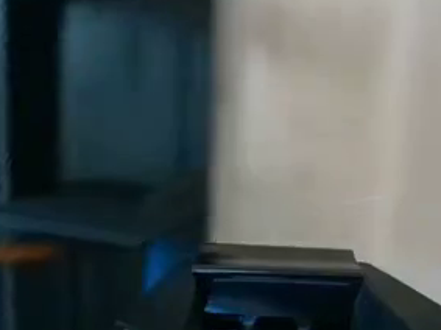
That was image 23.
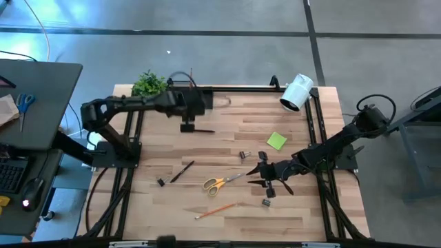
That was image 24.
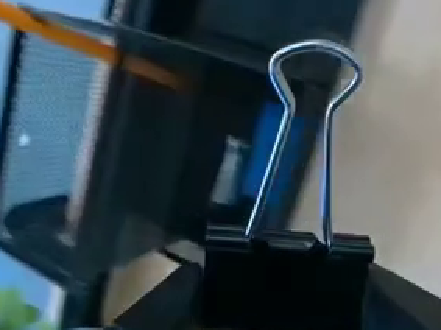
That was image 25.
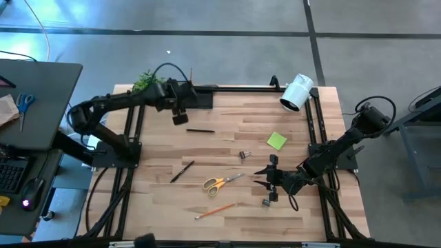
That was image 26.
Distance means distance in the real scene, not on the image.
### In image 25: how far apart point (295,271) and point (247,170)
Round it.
6 inches

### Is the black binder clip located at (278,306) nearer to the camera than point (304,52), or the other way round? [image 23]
the black binder clip located at (278,306)

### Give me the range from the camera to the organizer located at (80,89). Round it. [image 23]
10 inches

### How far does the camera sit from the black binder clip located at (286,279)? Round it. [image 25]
4 inches

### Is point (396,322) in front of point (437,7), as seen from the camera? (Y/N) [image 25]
Y

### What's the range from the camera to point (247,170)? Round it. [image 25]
10 inches

